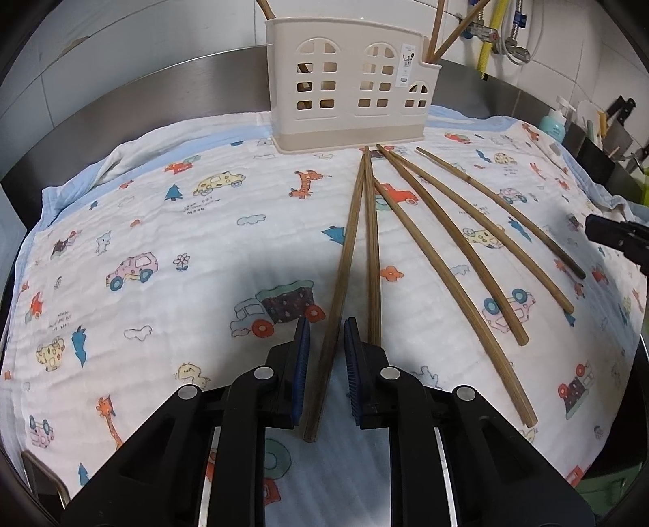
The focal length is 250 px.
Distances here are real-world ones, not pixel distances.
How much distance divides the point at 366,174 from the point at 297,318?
14.8 cm

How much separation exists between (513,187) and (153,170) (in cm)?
43.4

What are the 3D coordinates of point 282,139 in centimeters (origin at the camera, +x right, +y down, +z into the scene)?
(-4.6, -12.5, 23.1)

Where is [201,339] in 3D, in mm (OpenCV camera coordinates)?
(-69, 42, 120)

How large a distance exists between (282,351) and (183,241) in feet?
0.40

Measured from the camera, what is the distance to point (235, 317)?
0.13 meters

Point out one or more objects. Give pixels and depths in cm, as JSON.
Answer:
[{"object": "beige utensil holder", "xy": [349, 85], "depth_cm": 19.5}, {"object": "cartoon-print cloth", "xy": [170, 227], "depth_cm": 17.0}]

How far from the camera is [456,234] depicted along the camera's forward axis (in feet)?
0.56

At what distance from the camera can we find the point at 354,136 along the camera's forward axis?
24.4 centimetres

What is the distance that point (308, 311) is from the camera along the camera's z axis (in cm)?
13.5

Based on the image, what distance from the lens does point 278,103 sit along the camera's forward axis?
0.20 m

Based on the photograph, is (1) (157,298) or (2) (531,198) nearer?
(1) (157,298)

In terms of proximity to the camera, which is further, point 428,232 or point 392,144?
point 392,144

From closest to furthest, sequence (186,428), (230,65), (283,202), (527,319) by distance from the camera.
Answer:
(186,428), (527,319), (283,202), (230,65)

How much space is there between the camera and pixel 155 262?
0.489 ft

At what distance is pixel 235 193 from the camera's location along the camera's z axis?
0.20 metres

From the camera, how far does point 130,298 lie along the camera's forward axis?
13.0 cm

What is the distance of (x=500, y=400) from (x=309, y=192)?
201 mm
